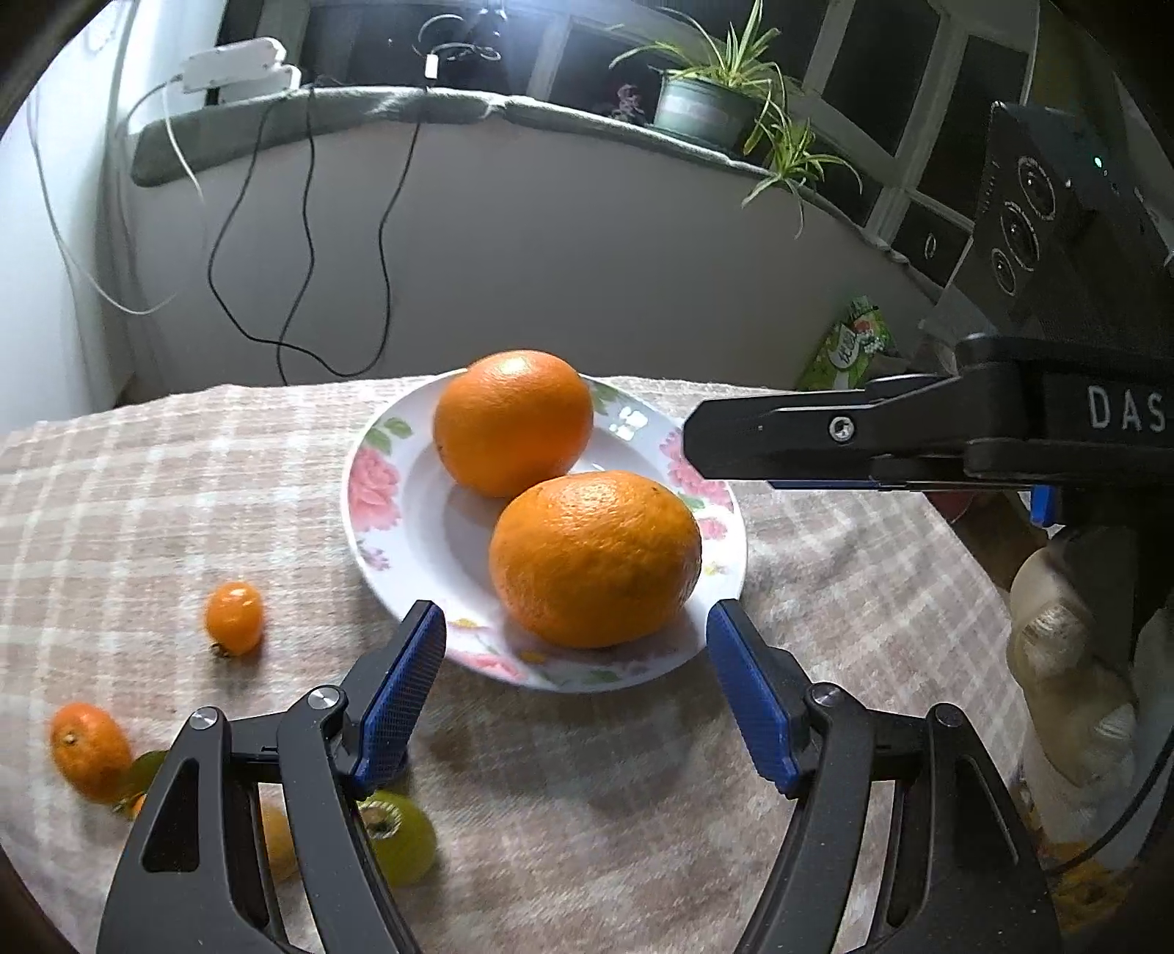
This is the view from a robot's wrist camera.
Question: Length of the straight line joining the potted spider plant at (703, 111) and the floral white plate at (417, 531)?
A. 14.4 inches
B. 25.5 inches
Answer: B. 25.5 inches

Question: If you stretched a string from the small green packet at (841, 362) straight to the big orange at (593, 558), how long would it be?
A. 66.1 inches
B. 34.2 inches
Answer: B. 34.2 inches

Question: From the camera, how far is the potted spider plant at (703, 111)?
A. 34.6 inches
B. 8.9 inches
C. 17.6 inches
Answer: C. 17.6 inches

